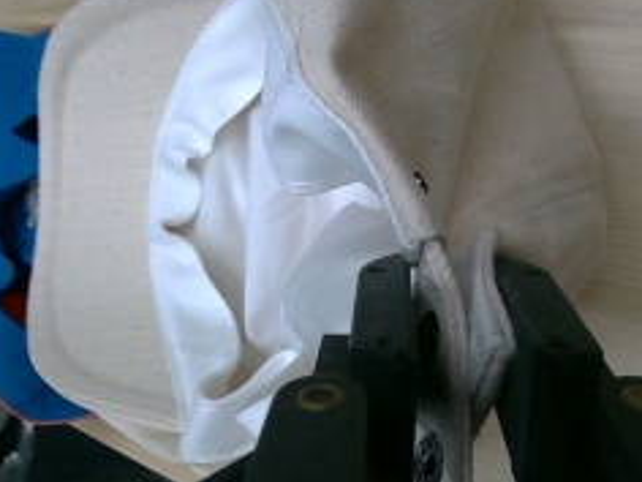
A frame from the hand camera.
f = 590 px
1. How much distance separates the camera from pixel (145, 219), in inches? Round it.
10 in
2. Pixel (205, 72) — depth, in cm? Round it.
24 cm
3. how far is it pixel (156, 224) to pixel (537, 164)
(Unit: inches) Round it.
6 in
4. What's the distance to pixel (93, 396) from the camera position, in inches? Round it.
9 in
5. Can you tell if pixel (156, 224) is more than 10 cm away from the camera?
yep
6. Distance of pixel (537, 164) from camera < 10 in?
yep
